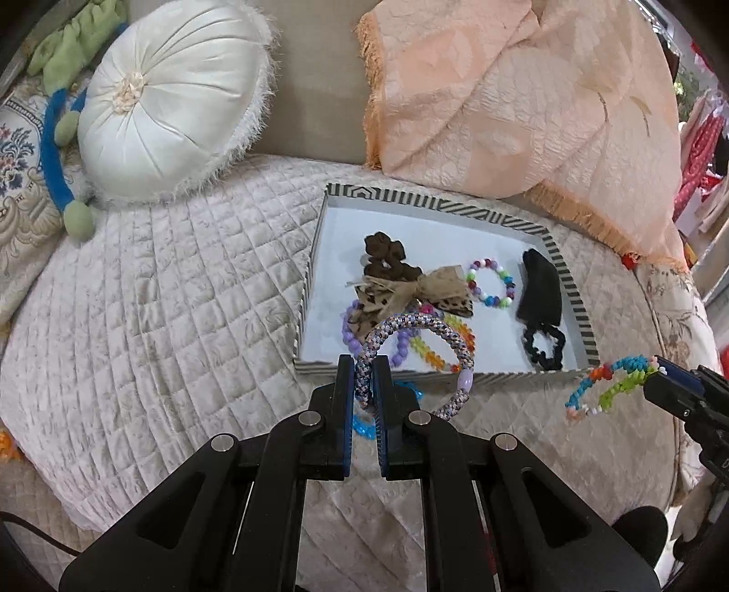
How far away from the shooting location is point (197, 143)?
0.283 metres

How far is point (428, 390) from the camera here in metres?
0.232

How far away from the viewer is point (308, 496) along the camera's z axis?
0.168 m

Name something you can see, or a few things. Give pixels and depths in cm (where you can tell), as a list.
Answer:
- round white cushion (169, 100): 23.6 cm
- braided multicolour bracelet (428, 330)
- peach throw (523, 100): 29.6 cm
- striped tray (497, 349): 26.3 cm

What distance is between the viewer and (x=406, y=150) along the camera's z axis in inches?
15.16

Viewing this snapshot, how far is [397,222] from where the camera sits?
34.6 cm

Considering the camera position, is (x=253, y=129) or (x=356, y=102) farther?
(x=356, y=102)

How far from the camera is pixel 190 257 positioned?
0.281m

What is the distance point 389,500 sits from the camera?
17.4 centimetres

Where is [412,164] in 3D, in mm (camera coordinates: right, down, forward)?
(83, -216, 410)

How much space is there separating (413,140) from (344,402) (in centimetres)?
40.3

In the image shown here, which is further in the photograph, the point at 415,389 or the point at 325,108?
the point at 325,108

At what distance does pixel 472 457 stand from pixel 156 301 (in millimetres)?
308

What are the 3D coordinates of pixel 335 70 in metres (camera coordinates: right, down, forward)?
(-0.040, -0.363, 0.338)

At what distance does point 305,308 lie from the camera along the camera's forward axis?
24.3cm

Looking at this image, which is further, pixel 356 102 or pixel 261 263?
pixel 356 102

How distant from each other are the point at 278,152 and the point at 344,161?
0.126 metres

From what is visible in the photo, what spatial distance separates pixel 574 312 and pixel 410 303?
227 millimetres
